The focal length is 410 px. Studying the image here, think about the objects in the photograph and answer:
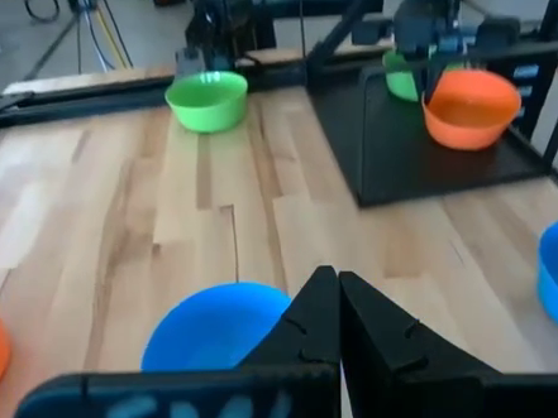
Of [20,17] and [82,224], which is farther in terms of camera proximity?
[20,17]

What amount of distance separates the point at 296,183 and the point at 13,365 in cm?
32.5

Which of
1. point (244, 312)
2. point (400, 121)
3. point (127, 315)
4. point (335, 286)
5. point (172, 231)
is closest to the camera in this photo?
point (335, 286)

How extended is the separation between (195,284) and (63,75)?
344.3 centimetres

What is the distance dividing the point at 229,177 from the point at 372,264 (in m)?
0.219

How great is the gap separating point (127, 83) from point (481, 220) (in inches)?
23.74

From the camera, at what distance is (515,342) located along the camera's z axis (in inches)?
12.24

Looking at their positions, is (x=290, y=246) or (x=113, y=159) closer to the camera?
(x=290, y=246)

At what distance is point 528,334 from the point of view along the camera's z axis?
1.034 ft

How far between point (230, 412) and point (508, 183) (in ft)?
1.637

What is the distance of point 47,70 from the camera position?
334.7cm

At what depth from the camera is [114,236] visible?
45.4 cm

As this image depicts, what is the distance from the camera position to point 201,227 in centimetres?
45.2

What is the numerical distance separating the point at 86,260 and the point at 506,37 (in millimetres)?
497

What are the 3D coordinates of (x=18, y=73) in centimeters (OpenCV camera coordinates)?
(-205.2, -106.9, 336.2)

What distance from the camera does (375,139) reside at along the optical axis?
541 millimetres

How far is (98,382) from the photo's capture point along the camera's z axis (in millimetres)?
36

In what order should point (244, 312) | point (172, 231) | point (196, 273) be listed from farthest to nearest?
point (172, 231) > point (196, 273) > point (244, 312)

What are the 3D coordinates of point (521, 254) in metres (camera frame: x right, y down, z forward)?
(0.232, 0.044, 0.375)

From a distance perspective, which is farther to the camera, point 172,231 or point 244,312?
point 172,231

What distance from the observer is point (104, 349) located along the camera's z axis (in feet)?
1.147

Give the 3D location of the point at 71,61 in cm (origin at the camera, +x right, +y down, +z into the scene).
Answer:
(-168.2, -120.4, 344.4)

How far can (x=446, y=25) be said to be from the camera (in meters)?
0.424
